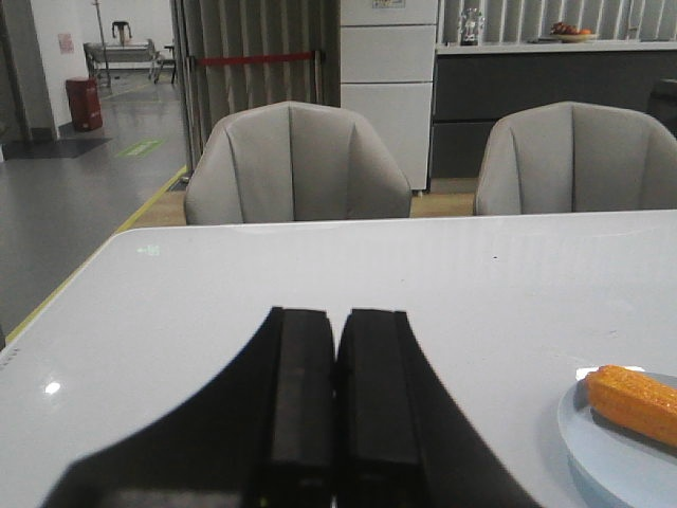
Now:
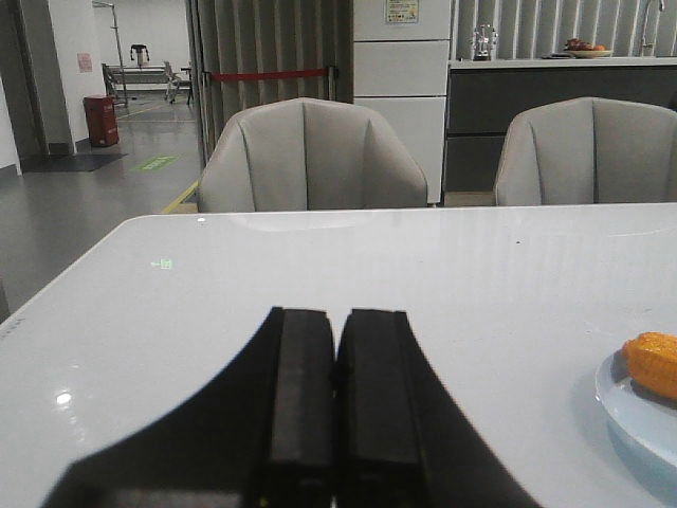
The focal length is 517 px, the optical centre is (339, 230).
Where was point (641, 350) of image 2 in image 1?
[600, 384]
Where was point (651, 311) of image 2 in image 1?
[615, 334]
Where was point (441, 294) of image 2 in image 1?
[421, 317]
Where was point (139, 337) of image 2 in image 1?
[134, 367]
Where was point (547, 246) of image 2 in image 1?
[523, 261]
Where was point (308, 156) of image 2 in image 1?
[294, 160]
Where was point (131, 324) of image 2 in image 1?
[127, 353]
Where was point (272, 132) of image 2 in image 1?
[258, 138]
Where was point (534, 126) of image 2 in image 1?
[515, 132]
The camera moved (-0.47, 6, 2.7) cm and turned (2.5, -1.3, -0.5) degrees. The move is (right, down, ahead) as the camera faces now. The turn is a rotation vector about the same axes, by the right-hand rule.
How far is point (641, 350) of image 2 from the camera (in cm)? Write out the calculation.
Match in image 1: (600, 384)
Lens distortion: small
With the camera's turn undone = (600, 384) rotated by (-2.5, 1.3, 0.5) degrees = (617, 413)
Parallax in y = 413 - 350 = 63 px
Pixels from centre = 413 - 230 = 183 px
Depth = (focal length * move down - pixels from centre * move ahead) / parallax = (517 * 6 - 183 * 2.7) / 63 = (3102 - 494.1) / 63 = 2607.9 / 63 = 41.4 cm
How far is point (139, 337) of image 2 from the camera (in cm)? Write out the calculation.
Match in image 1: (134, 367)
Lens distortion: small
With the camera's turn undone = (134, 367) rotated by (-2.5, 1.3, 0.5) degrees = (144, 388)
Parallax in y = 388 - 337 = 51 px
Pixels from centre = 388 - 230 = 158 px
Depth = (focal length * move down - pixels from centre * move ahead) / parallax = (517 * 6 - 158 * 2.7) / 51 = (3102 - 426.6) / 51 = 2675.4 / 51 = 52.5 cm
